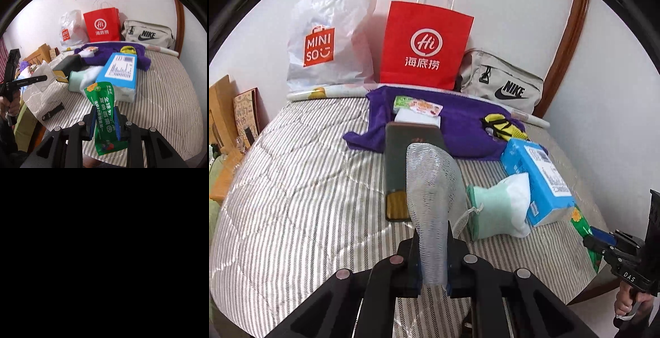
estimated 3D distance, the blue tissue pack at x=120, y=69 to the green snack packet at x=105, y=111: 0.114 m.
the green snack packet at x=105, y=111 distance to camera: 0.114 m.
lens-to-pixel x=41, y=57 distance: 0.842 m.
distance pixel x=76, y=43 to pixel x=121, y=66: 0.501 m.
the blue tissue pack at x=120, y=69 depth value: 0.189 m.
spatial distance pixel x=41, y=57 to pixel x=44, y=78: 1.078 m.
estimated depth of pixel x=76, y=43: 0.510 m.
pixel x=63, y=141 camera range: 0.056 m.
